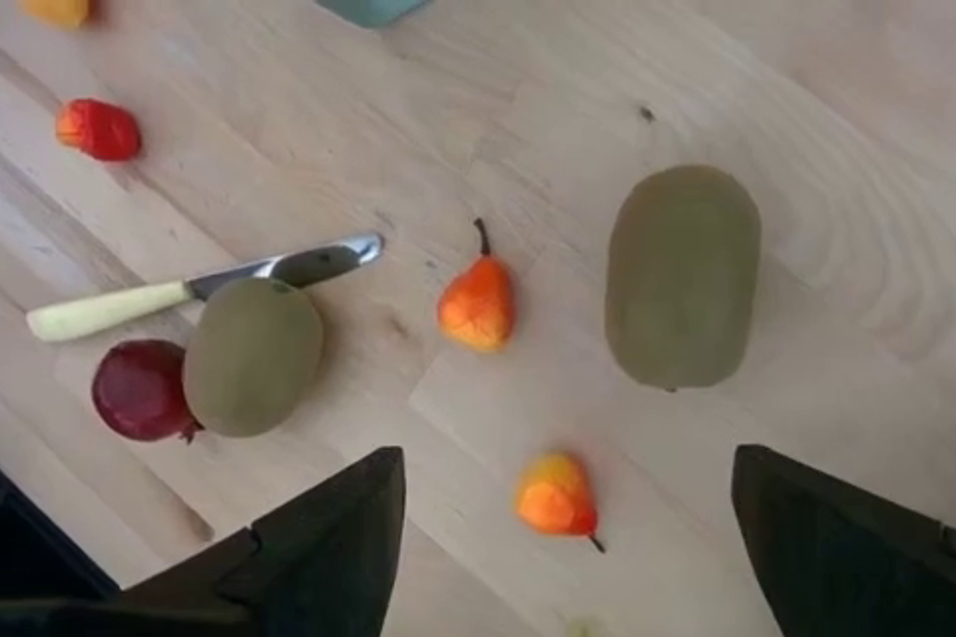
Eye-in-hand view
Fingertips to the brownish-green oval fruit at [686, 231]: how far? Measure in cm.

Estimated at 10.5cm.

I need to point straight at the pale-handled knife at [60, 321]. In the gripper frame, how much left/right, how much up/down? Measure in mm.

You'd move 237mm left and 39mm down.

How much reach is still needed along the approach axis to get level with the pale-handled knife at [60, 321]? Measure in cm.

That'd be 21.6cm.

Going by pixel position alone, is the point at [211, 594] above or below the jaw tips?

The point at [211, 594] appears below the jaw tips in the photo.

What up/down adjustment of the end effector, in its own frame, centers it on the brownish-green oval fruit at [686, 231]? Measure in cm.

It's 2.5cm up.

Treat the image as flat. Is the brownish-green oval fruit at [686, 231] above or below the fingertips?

The brownish-green oval fruit at [686, 231] appears above the fingertips in the image.

